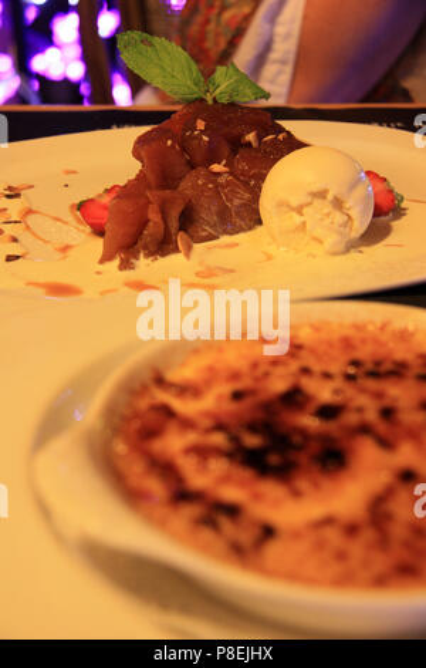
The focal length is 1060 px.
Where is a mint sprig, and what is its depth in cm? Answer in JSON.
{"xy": [183, 71], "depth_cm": 48.8}
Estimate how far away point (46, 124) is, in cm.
60.5
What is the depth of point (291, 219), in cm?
44.2
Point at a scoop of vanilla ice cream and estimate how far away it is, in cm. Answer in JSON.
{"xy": [317, 199], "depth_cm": 43.9}
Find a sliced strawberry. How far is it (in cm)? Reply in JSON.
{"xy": [97, 209], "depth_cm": 46.5}
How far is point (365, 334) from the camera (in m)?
0.322
